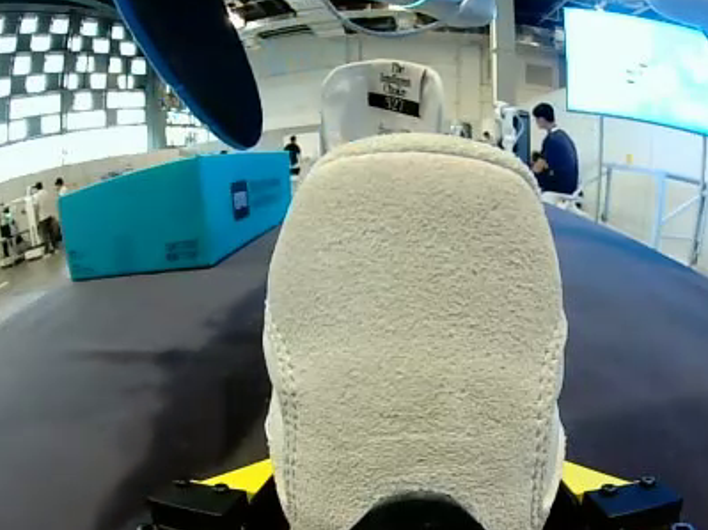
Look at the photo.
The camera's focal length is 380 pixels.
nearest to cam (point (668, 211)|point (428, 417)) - point (428, 417)
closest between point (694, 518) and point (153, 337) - point (694, 518)
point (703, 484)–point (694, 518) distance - 2.2 centimetres
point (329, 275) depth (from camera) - 7.0 centimetres
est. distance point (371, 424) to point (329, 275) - 2.9 centimetres
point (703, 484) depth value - 8.5 centimetres
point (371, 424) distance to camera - 6.4 centimetres
